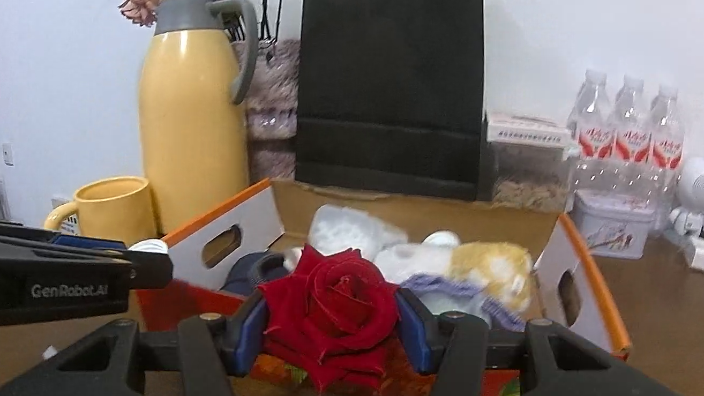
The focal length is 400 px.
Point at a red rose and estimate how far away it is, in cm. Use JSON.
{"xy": [333, 306], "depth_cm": 12.2}
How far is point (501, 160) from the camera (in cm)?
45.7
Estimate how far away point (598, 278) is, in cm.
23.2
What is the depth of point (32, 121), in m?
1.02
